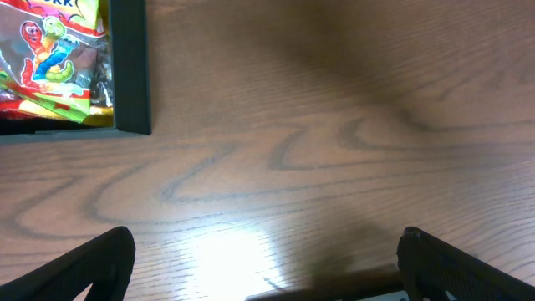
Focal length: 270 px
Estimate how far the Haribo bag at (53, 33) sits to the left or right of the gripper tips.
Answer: 19.7 cm to the left
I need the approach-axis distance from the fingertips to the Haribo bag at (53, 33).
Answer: About 19.6 cm
